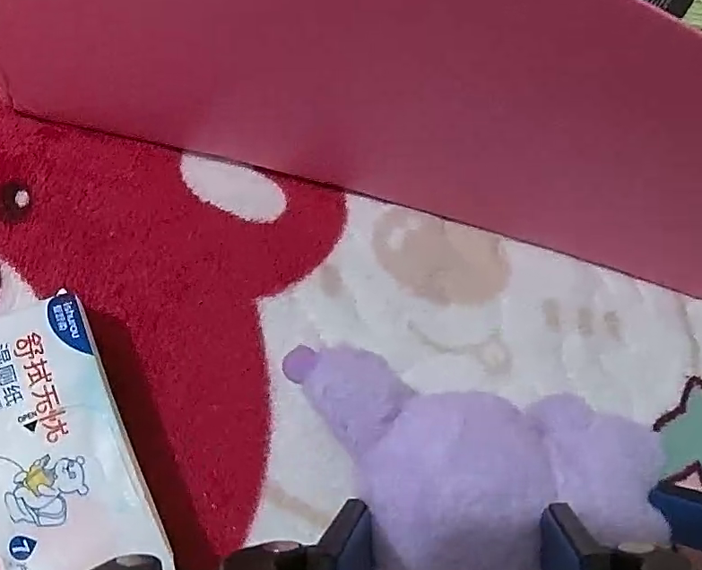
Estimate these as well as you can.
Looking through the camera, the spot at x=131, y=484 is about 15.4 cm away.
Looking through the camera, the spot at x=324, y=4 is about 15.5 cm away.
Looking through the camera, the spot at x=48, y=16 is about 16.2 cm away.
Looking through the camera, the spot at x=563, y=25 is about 14.8 cm away.
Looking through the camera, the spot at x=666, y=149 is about 18.0 cm away.
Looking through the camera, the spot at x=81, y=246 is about 19.8 cm away.
